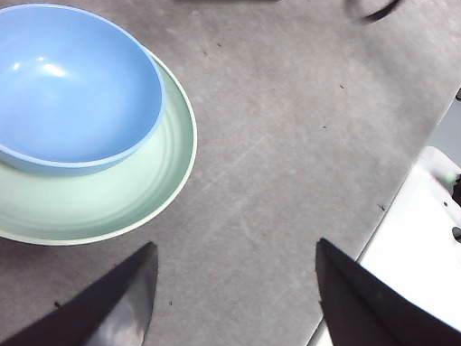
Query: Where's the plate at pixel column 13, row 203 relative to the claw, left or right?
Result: left
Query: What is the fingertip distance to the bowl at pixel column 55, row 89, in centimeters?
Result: 24.5
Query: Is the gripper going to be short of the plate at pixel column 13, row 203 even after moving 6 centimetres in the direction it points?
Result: Yes
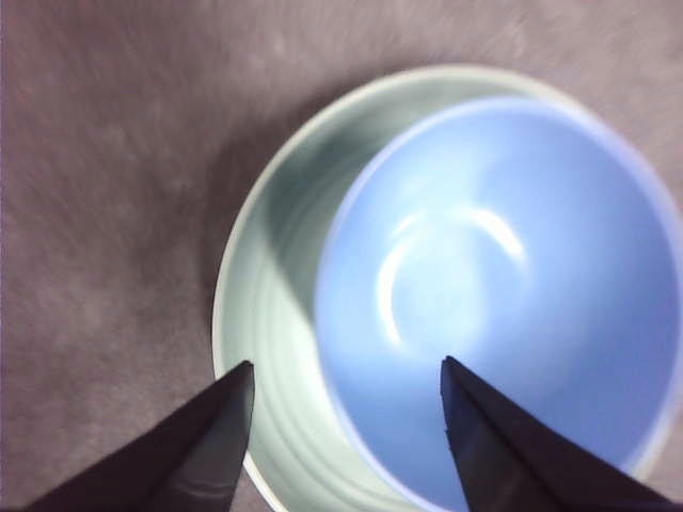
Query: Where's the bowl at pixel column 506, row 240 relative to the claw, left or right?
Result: right
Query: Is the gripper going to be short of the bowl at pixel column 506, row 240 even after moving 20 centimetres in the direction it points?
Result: No
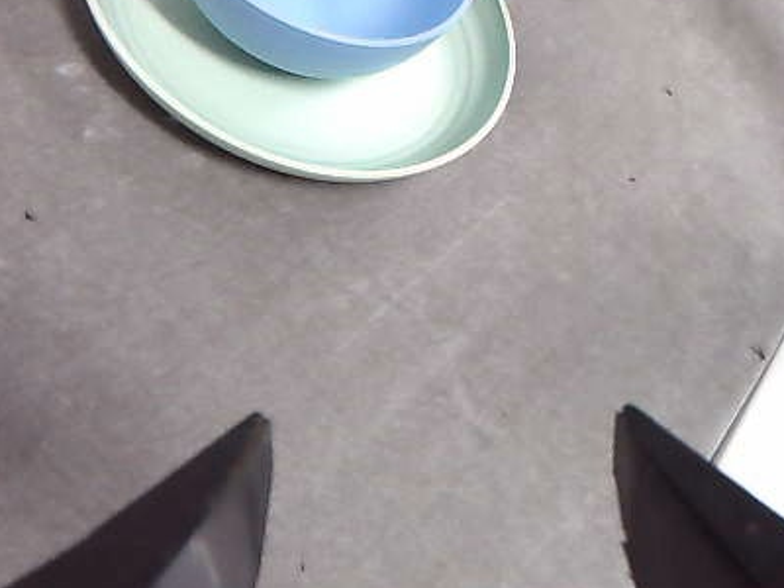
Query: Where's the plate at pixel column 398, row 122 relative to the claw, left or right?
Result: left
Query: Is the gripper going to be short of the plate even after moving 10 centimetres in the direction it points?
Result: Yes
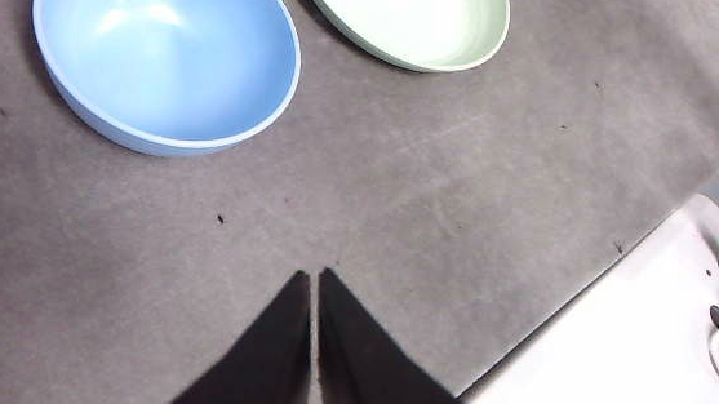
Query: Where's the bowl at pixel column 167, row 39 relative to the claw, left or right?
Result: left
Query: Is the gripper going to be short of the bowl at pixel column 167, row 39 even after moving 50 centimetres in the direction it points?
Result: No
